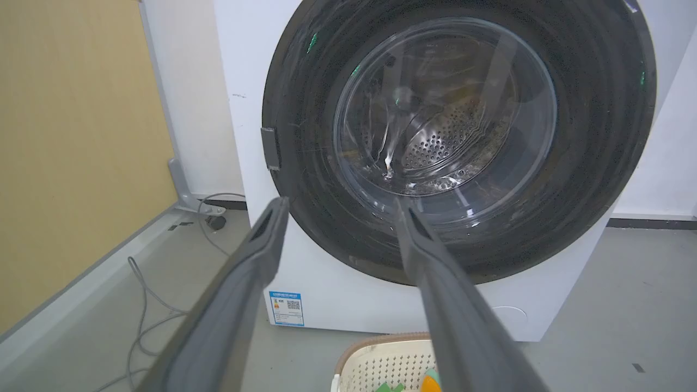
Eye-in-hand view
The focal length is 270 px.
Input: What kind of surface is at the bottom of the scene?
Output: A plain grey floor
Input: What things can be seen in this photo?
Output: A white front-loading washing machine with a dark round door, a cream basket with colourful items in it, a cable, a wood-coloured panel and two gripper fingers.
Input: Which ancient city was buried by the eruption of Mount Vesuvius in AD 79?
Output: Pompeii was buried by the eruption, along with nearby towns such as Herculaneum.
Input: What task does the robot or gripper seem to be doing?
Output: It seems to be doing a laundry task, perhaps moving items between the basket and the washing machine.
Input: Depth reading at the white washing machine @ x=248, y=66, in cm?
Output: 35.8
